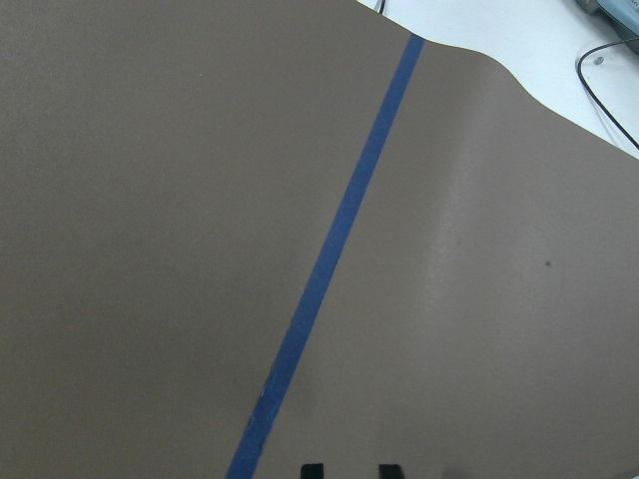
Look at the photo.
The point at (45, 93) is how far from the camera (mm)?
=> 219 millimetres.
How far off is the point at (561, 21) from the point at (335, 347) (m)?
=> 0.533 metres.
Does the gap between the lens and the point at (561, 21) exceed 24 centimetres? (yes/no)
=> Yes.
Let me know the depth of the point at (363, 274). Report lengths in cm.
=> 23.3 centimetres.
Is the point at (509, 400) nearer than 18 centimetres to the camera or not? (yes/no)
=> No.
